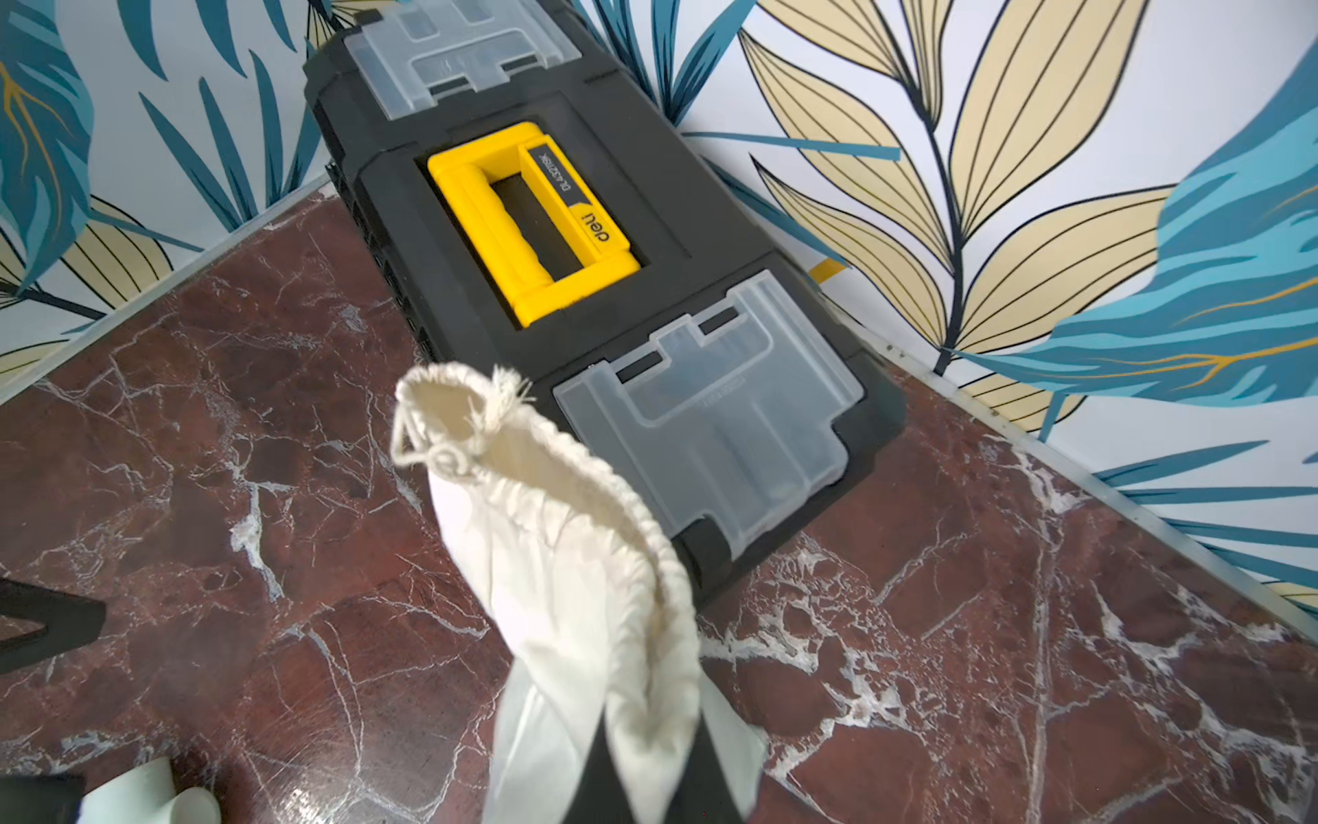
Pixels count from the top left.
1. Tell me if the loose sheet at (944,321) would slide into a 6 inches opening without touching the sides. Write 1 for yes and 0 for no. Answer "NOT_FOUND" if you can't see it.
NOT_FOUND
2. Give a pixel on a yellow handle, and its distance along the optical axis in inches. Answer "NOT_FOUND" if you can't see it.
(491,207), 9.9 inches
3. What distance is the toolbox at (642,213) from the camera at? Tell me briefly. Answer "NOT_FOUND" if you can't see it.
Somewhere near 10.2 inches.
